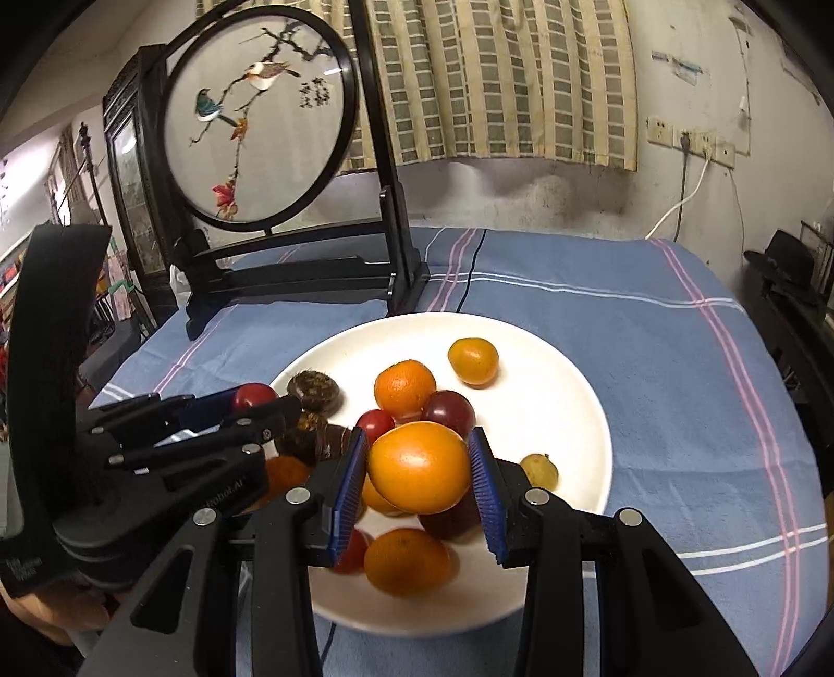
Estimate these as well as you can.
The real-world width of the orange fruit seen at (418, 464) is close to 0.035 m.
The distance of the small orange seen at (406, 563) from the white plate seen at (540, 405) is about 0.151 m.
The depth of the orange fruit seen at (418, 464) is 0.101 m.
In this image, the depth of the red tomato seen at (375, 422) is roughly 0.213 m.
